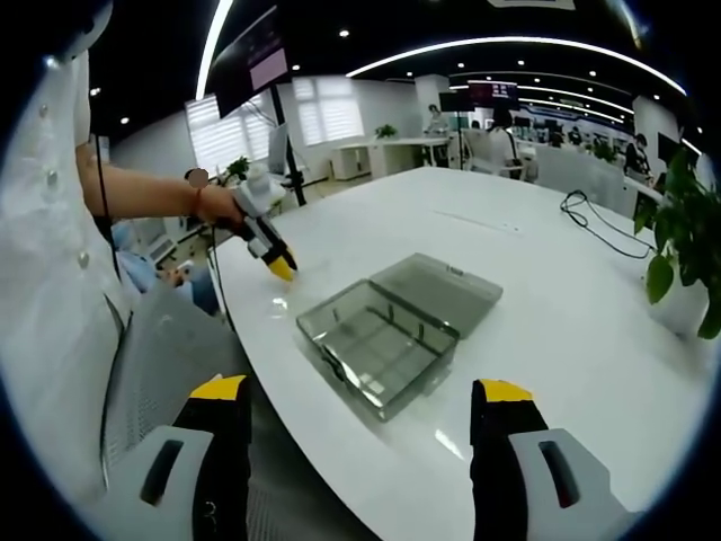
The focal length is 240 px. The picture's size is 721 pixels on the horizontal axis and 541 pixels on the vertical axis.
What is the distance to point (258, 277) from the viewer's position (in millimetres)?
486

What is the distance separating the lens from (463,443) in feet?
0.553

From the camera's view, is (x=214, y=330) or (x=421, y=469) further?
(x=214, y=330)

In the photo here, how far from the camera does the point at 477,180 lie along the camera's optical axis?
0.893m

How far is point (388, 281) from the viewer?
1.150 feet

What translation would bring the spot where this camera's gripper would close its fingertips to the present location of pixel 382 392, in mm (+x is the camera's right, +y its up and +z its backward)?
(19, -65, -109)

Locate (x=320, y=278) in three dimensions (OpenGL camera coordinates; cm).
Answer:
(-7.6, -0.7, -44.2)

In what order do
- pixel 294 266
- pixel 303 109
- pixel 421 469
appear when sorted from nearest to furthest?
pixel 421 469 → pixel 294 266 → pixel 303 109

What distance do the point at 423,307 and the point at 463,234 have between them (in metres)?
0.287

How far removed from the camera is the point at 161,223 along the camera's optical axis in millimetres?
1959

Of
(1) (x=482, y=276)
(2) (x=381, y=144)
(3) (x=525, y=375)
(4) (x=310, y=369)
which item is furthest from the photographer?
(2) (x=381, y=144)

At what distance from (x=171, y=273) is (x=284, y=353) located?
1.045 m

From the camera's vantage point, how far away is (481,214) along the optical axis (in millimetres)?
580

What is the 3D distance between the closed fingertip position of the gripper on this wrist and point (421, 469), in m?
0.128

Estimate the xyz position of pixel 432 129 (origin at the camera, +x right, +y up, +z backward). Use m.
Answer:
(1.290, 2.663, -3.607)

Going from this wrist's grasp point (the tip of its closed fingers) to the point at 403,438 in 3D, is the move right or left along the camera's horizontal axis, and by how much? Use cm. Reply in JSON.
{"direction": "right", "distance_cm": 3.7}

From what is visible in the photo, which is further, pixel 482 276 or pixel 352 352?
pixel 482 276

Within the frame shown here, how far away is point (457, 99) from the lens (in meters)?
2.676

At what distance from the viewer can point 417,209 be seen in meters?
0.670

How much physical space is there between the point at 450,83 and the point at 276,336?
6.785 meters

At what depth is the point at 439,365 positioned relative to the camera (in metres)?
0.236

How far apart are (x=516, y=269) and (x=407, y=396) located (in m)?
0.310

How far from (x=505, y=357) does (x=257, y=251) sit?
1.270 ft

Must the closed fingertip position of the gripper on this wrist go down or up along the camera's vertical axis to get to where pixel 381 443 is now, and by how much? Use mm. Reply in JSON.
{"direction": "down", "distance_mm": 100}

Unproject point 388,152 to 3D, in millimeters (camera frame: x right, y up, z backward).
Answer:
(461, 2098, -3674)

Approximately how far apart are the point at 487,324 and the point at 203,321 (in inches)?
15.97
